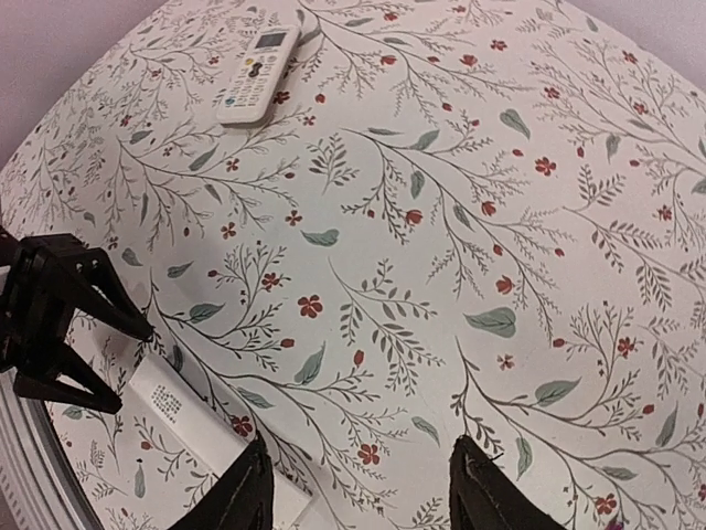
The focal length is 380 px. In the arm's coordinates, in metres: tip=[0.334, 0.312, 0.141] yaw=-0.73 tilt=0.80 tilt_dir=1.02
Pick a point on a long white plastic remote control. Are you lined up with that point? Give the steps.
Long white plastic remote control: pixel (246, 102)
Where the gripper would land, going straight down: (398, 420)
Gap right in the image ≈ -0.113 m
Gap up in the image ≈ 0.251 m
Image right, in the arm's axes = (cos(yaw), sin(yaw)) = (cos(-0.73), sin(-0.73)) = (0.745, -0.667)
Image up, in the arm's axes = (-sin(yaw), cos(yaw)) = (0.667, 0.745)
Move = gap right * image right + gap up * image up = -0.113 * (0.745, -0.667) + 0.251 * (0.667, 0.745) = (0.083, 0.262) m
Goal = tip + move = (0.334, 0.312) + (0.083, 0.262) = (0.417, 0.574) m
Length of the move = sqrt(0.083^2 + 0.262^2) = 0.275 m
Lined up (within 0.02 m)? 0.275 >= 0.02, so no
